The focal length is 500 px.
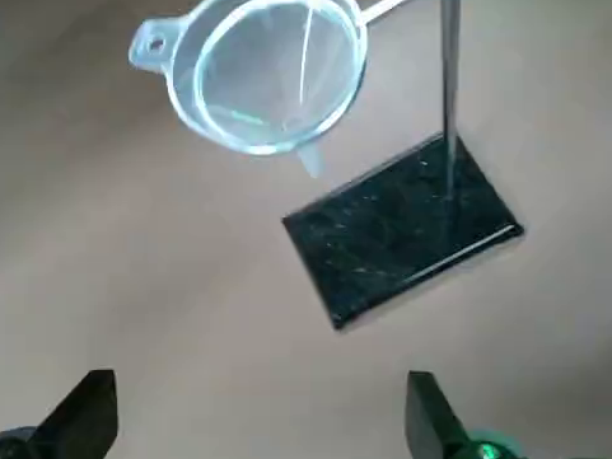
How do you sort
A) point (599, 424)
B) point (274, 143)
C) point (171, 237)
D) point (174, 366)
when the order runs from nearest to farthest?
1. point (274, 143)
2. point (599, 424)
3. point (174, 366)
4. point (171, 237)

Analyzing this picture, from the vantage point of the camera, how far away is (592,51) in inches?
20.43

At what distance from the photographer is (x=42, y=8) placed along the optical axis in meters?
0.746

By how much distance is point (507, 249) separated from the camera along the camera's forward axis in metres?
0.488

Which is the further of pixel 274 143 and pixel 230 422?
pixel 230 422

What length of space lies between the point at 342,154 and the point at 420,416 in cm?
45.3

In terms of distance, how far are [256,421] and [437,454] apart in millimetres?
428

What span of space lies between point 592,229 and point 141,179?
504mm

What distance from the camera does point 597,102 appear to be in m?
0.504

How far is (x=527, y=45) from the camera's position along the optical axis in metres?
0.538

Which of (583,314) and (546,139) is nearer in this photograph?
(583,314)

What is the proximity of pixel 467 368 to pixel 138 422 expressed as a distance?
13.80 inches

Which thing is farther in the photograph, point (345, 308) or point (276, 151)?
point (345, 308)

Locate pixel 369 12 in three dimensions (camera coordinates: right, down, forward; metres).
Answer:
(0.028, -0.096, 0.217)

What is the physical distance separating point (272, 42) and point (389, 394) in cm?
36.2

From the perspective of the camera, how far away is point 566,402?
17.44 inches

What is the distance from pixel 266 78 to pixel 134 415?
44.4 centimetres

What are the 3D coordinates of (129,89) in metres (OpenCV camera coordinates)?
(-0.241, -0.191, 0.660)

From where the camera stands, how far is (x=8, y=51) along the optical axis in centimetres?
74.0

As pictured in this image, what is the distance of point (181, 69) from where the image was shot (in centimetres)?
22.2

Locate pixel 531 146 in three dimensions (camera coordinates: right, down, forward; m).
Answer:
(0.231, -0.085, 0.509)

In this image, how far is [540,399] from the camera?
44.8 centimetres

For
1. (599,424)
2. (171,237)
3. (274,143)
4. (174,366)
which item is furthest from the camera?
(171,237)
